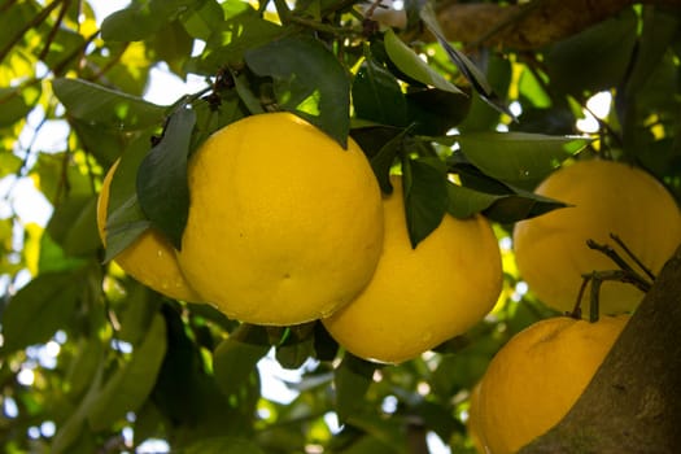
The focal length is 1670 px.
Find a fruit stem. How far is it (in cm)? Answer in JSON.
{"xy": [623, 266], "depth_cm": 101.8}
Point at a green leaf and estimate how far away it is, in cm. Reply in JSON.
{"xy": [167, 178], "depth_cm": 87.3}
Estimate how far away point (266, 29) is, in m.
0.99
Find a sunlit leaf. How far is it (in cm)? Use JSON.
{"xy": [126, 200], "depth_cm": 95.3}
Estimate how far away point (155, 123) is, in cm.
101.3
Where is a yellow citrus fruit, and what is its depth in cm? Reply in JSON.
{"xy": [279, 222], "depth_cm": 86.4}
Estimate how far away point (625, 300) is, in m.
1.18
